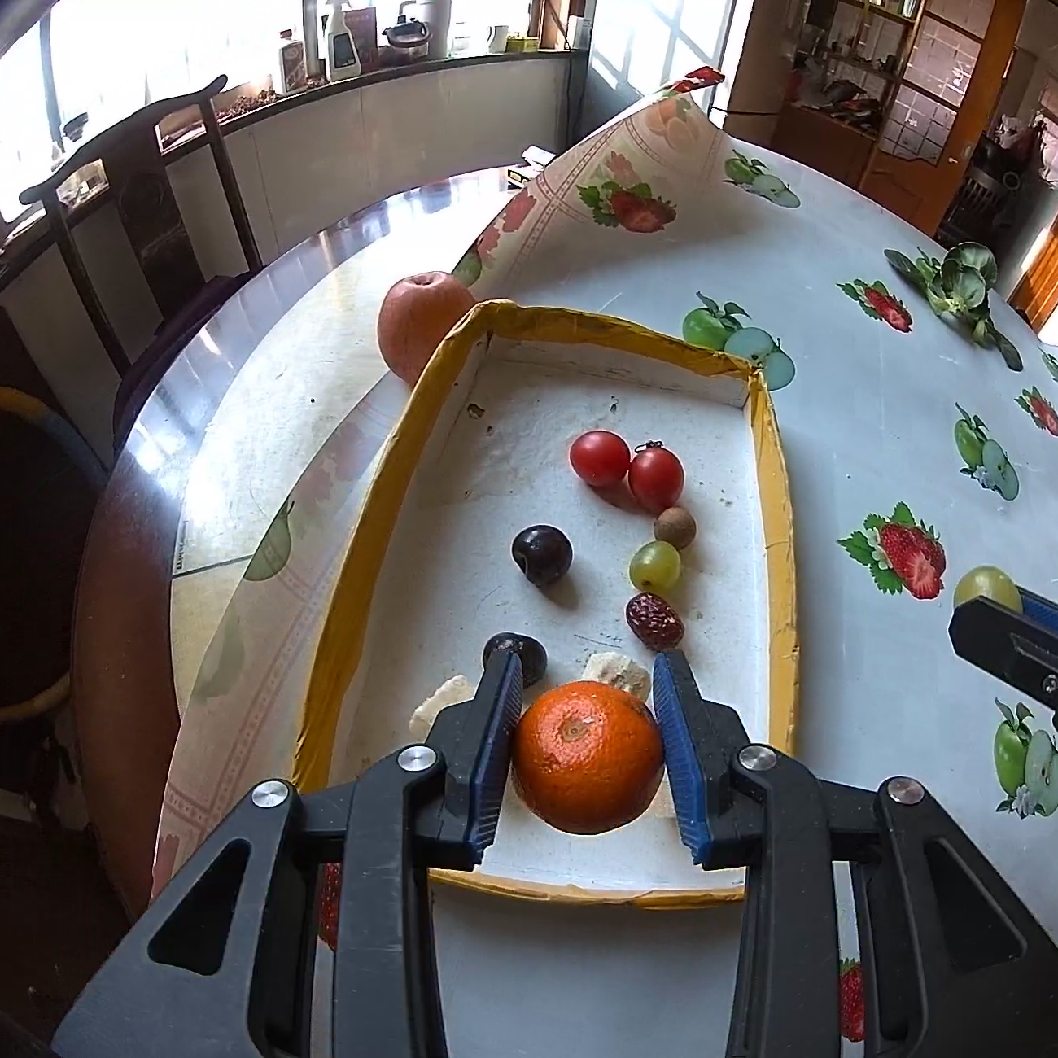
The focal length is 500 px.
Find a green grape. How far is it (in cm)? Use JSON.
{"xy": [657, 567], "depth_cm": 23.3}
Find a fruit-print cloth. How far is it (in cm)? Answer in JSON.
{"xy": [662, 211], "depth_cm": 39.1}
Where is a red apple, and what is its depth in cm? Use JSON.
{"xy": [422, 306], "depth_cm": 26.6}
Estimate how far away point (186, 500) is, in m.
0.280
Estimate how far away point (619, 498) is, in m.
0.273
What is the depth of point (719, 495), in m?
0.282
